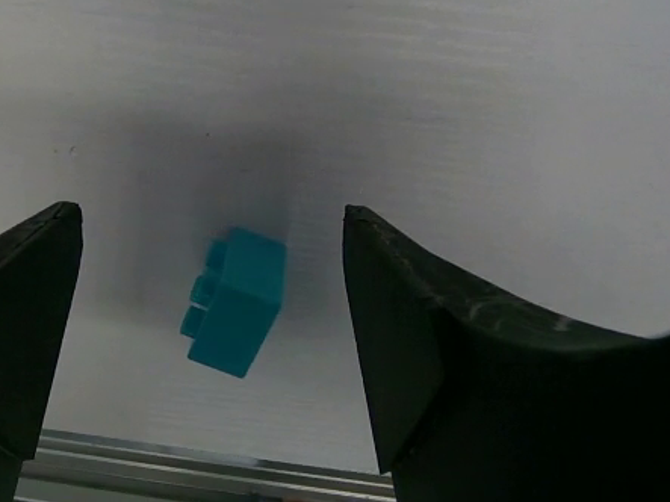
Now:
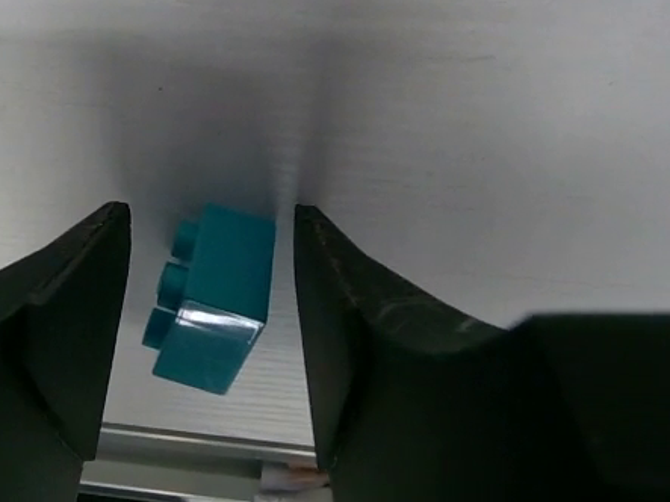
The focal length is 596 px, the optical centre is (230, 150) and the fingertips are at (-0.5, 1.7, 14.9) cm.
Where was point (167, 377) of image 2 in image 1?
[198, 360]
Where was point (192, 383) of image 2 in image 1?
[219, 366]
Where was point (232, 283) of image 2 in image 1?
[253, 288]
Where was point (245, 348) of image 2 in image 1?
[262, 336]
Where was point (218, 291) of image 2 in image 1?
[242, 293]
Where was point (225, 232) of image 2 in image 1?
[248, 250]
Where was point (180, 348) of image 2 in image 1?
[211, 337]
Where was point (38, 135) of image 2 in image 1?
[109, 169]
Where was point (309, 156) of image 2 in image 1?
[315, 193]
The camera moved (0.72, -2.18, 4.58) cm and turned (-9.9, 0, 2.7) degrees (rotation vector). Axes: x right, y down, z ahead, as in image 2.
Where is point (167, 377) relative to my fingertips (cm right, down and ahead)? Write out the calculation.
Same point in image 1: (198, 360)
Lens distortion: small
With the camera's turn undone = (198, 360) rotated by (9.9, 0, -2.7) degrees = (207, 251)
Parallax in y = 251 - 377 = -126 px
Pixels from centre = 251 - 150 = 101 px
Depth = (focal length × move down - pixels from centre × move ahead) / parallax = (596 × (-2.18) - 101 × 4.58) / (-126) = (-1299.28 - 462.58) / (-126) = -1761.86 / (-126) = 14.0 cm
Right of the camera = (x - centre x) × depth / focal length = (167 - 230) × 14.0 / 596 = -1.5 cm
Down from the camera = (y - centre y) × depth / focal length = (377 - 150) × 14.0 / 596 = 5.3 cm
From the fingertips = (right, down, depth) - fingertips = (-1.5, 5.3, 14.0) - (-0.5, 1.7, 14.9) = (-1.0, 3.6, -0.9) cm
Between the fingers? maybe
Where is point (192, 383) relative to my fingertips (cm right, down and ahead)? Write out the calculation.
Same point in image 1: (219, 366)
Lens distortion: small
With the camera's turn undone = (219, 366) rotated by (9.9, 0, -2.7) degrees = (227, 256)
Parallax in y = 256 - 383 = -127 px
Pixels from centre = 256 - 150 = 106 px
Depth = (focal length × move down - pixels from centre × move ahead) / parallax = (596 × (-2.18) - 106 × 4.58) / (-127) = (-1299.28 - 485.48) / (-127) = -1784.76 / (-127) = 14.1 cm
Right of the camera = (x - centre x) × depth / focal length = (192 - 230) × 14.1 / 596 = -0.9 cm
Down from the camera = (y - centre y) × depth / focal length = (383 - 150) × 14.1 / 596 = 5.5 cm
From the fingertips = (right, down, depth) - fingertips = (-0.9, 5.5, 14.1) - (-0.5, 1.7, 14.9) = (-0.4, 3.8, -0.8) cm
Between the fingers? maybe
